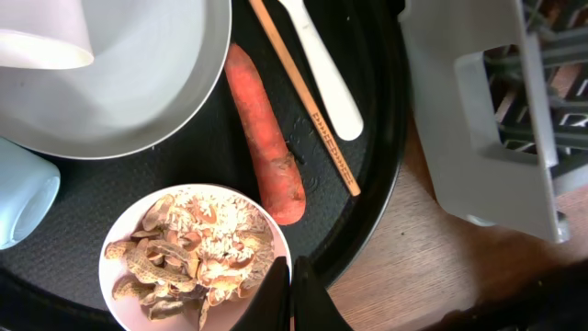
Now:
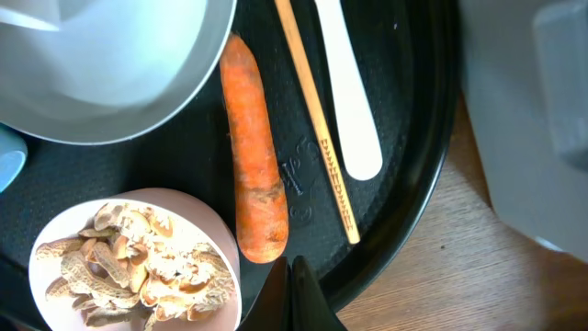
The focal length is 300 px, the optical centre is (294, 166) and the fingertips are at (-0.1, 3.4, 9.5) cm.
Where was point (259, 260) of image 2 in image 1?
[288, 221]
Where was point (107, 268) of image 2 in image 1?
[170, 253]
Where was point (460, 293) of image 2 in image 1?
[417, 272]
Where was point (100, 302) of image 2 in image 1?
[163, 291]
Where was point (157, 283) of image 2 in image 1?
[212, 262]
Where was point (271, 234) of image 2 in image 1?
[294, 195]
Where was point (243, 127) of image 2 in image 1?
[254, 111]
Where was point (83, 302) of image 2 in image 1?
[144, 299]
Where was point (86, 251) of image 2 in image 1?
[144, 247]
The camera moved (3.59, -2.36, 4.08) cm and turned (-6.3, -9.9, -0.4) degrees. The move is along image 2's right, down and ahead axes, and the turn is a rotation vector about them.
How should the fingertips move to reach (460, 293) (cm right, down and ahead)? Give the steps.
In image 1: (417, 272)
Lens distortion: small
Without the rotation = (417, 272) rotated by (6.3, 9.9, 0.4) degrees = (477, 245)
Shift in y = 245 - 293 = -48 px
Pixels from centre = 245 - 166 = 79 px
Depth = (focal length * move down - pixels from centre * move ahead) / shift = (300 * (-2.36) - 79 * 4.08) / (-48) = (-708 - 322.32) / (-48) = -1030.32 / (-48) = 21.5 cm
Right of the camera ~ 12.1 cm
Down from the camera ~ 9.3 cm
From the fingertips = (right, down, depth) - fingertips = (12.1, 9.3, 21.5) - (-0.1, 3.4, 9.5) = (12.2, 5.9, 12.0) cm
Is that point where the fingertips would close? no
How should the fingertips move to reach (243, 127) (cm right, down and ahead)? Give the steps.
In image 1: (254, 111)
Lens distortion: small
Without the rotation = (254, 111) rotated by (6.3, 9.9, 0.4) degrees = (306, 76)
Shift in x = 306 - 243 = 63 px
Pixels from centre = 306 - 294 = 12 px
Depth = (focal length * move right - pixels from centre * move ahead) / shift = (300 * 3.59 - 12 * 4.08) / 63 = (1077 - 48.96) / 63 = 1028.04 / 63 = 16.3 cm
Right of the camera = (x - centre x) * depth / focal length = (243 - 294) * 16.3 / 300 = -2.8 cm
Down from the camera = (y - centre y) * depth / focal length = (127 - 166) * 16.3 / 300 = -2.1 cm
From the fingertips = (right, down, depth) - fingertips = (-2.8, -2.1, 16.3) - (-0.1, 3.4, 9.5) = (-2.7, -5.5, 6.8) cm
Is that point where the fingertips would close? no
